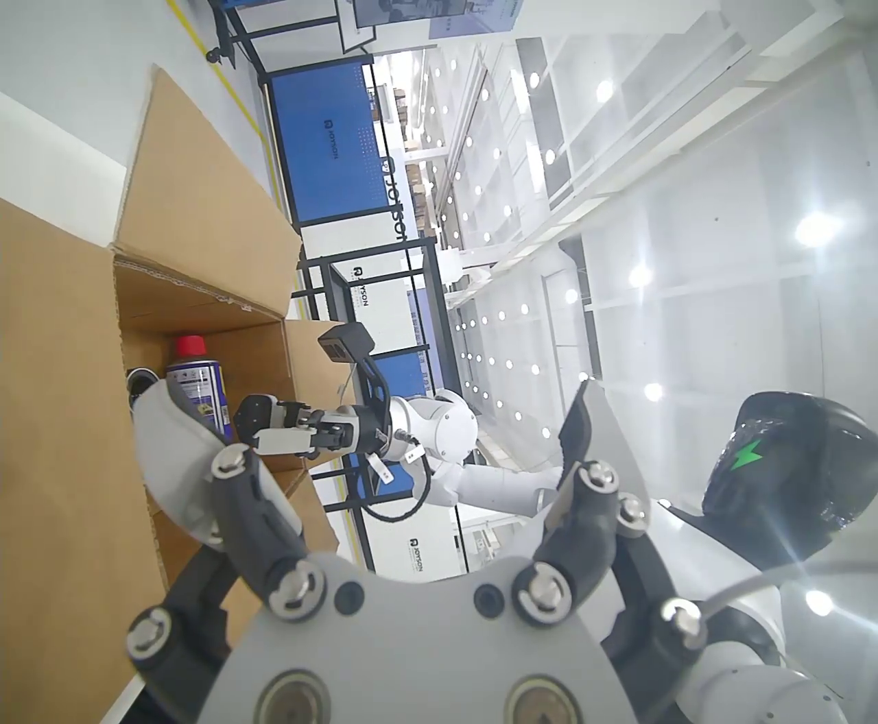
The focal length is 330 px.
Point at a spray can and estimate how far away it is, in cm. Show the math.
Location: (195, 384)
Endpoints: (175, 341), (231, 432)
Apparent span = sqrt((231 - 175)^2 + (432 - 341)^2) = 107 px
Physical span: about 14.3 cm
Distance = focal length * physical span / apparent span = 330 * 14.3 / 107 = 44.1 cm
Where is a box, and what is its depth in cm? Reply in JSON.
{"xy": [61, 341], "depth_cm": 13.8}
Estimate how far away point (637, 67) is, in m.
3.521
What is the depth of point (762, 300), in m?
3.246
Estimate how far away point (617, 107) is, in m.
3.882
